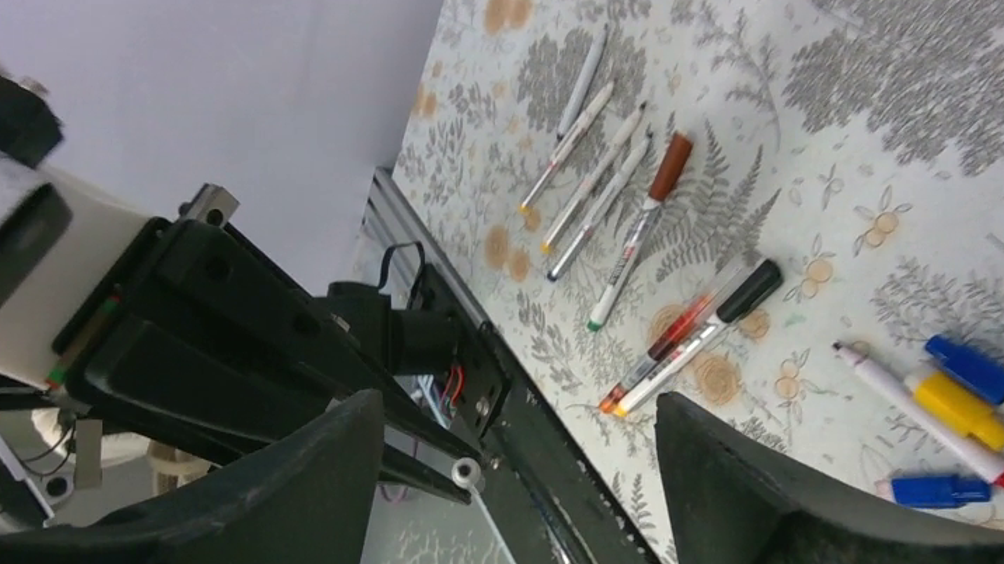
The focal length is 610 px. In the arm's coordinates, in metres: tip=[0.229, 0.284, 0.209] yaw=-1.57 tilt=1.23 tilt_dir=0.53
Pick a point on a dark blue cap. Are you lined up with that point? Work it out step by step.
Dark blue cap: pixel (986, 378)
Spot straight below the gripper: (894, 384)
Error right in the image ≈ 0.034 m
Error up in the image ≈ 0.003 m
Image right, in the arm's axes = (cos(yaw), sin(yaw)) = (cos(-1.57), sin(-1.57)) = (0.001, -1.000)
Image up, in the arm's axes = (-sin(yaw), cos(yaw)) = (1.000, 0.001)
Move = error right · image right + error up · image up = 0.034 · (0.001, -1.000) + 0.003 · (1.000, 0.001) = (0.003, -0.034) m
Goal = tip + move = (0.229, 0.284) + (0.003, -0.034) = (0.232, 0.250) m
Length of the move = √(0.003² + (-0.034)²) = 0.034 m
Lined up (within 0.02 m)? 0.034 ≥ 0.02, so no
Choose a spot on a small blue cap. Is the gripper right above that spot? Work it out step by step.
Small blue cap: pixel (924, 490)
Spot straight below the gripper: (894, 384)
Error right in the image ≈ 0.011 m
Error up in the image ≈ -0.043 m
Image right, in the arm's axes = (cos(yaw), sin(yaw)) = (cos(-1.57), sin(-1.57)) = (0.001, -1.000)
Image up, in the arm's axes = (-sin(yaw), cos(yaw)) = (1.000, 0.001)
Move = error right · image right + error up · image up = 0.011 · (0.001, -1.000) + (-0.043) · (1.000, 0.001) = (-0.043, -0.011) m
Goal = tip + move = (0.229, 0.284) + (-0.043, -0.011) = (0.186, 0.273) m
Length of the move = √((-0.043)² + (-0.011)²) = 0.044 m
Lined up (within 0.02 m)? 0.044 ≥ 0.02, so no
